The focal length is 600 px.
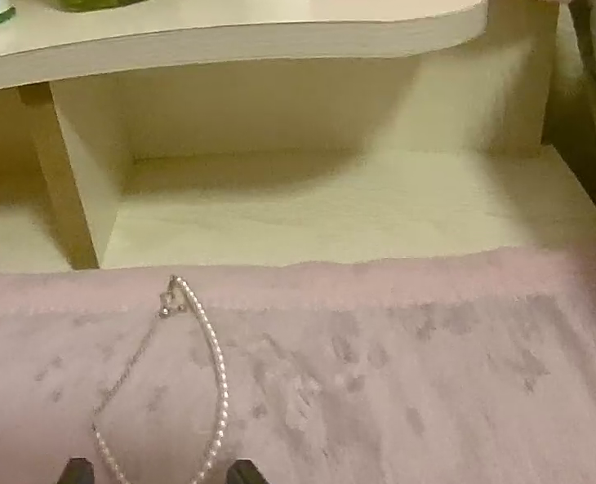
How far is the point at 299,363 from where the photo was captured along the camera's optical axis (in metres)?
0.197

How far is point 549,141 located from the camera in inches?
12.77

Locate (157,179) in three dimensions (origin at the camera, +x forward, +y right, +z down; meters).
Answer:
(0.296, -0.068, -0.032)

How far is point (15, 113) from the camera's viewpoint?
28.9cm

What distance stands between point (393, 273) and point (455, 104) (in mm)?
118

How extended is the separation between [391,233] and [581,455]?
124mm

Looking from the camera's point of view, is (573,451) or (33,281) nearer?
(573,451)

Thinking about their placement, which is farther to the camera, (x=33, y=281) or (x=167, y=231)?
(x=167, y=231)

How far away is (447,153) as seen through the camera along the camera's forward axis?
31.7 cm

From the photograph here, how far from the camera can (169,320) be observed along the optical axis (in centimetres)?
21.3

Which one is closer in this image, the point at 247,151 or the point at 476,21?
the point at 476,21

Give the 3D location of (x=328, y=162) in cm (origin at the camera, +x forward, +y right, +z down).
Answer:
(30.7, 1.6, -4.0)

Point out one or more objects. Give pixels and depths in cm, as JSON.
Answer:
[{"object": "shelf", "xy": [78, 48], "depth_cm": 18.4}]

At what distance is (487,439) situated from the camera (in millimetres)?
173

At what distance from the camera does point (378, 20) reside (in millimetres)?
186

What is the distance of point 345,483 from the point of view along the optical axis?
0.532 ft

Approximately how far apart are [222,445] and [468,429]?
0.075m

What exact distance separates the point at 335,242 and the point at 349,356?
68 mm
